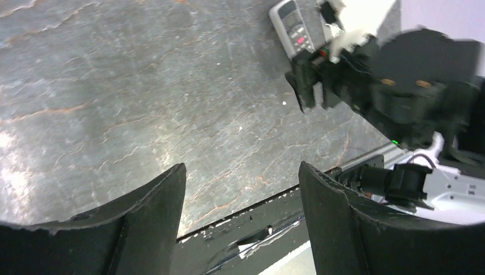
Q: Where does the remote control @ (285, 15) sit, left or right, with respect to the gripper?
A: right
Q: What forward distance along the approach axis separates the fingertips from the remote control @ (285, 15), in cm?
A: approximately 32.1 centimeters
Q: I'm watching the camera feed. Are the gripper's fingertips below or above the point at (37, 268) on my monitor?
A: above
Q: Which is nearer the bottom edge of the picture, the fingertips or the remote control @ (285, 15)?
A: the fingertips
